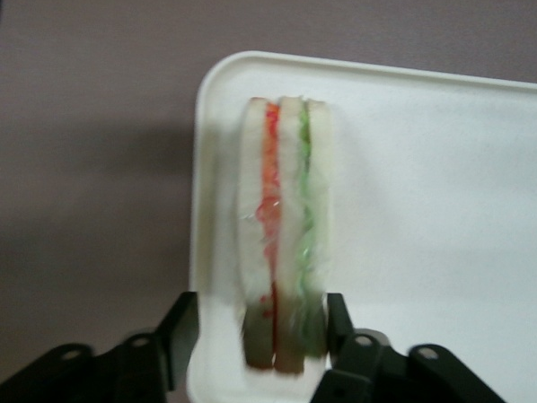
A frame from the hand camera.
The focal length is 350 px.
[request] To reach the sandwich, how far do I go left or right, up or down, forward or back?
[reply] 1.0 cm right; 3.0 cm up; 2.0 cm back
[request] If the gripper moves 5 cm in the direction it points, is it still short of the tray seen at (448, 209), or not? True or false?
[reply] true
[request] how to center the jaws on the tray? left or right, up or down, how much
[reply] 12.3 cm right; 2.9 cm up
